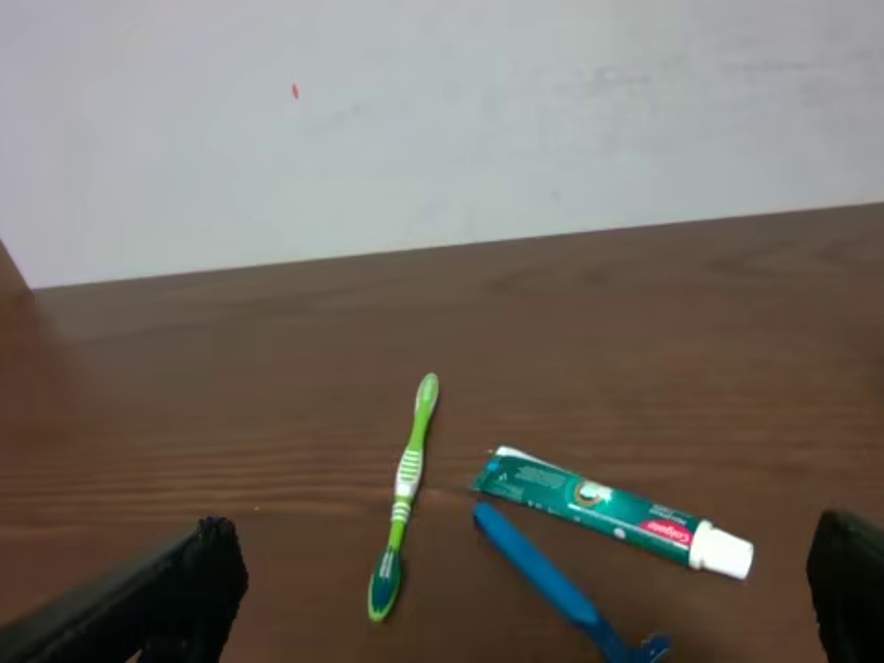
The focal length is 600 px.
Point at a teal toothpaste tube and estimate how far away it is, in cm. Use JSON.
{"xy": [520, 477], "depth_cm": 31.6}
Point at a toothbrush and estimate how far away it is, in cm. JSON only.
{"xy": [385, 579], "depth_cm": 27.4}
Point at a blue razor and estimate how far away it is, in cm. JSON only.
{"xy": [512, 544], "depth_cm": 27.9}
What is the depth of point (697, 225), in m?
0.595
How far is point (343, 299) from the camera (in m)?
0.542
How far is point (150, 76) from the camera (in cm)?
52.2
